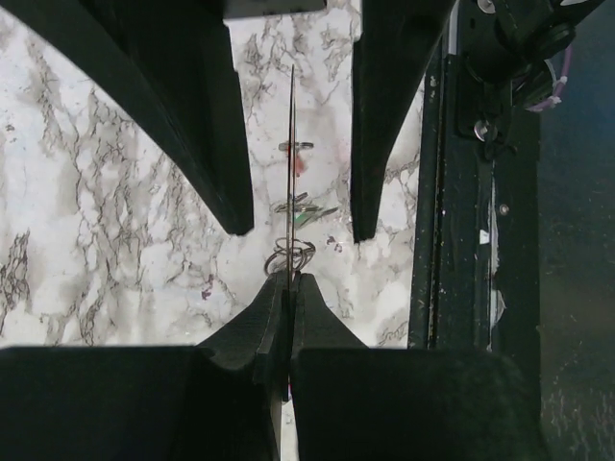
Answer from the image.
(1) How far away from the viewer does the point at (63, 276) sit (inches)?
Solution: 13.4 inches
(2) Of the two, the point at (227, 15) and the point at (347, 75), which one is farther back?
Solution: The point at (347, 75)
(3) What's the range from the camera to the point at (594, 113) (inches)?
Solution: 19.3 inches
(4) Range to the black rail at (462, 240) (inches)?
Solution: 16.7 inches
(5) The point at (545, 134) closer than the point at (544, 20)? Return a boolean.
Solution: False
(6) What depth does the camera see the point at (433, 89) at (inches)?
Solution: 18.0 inches
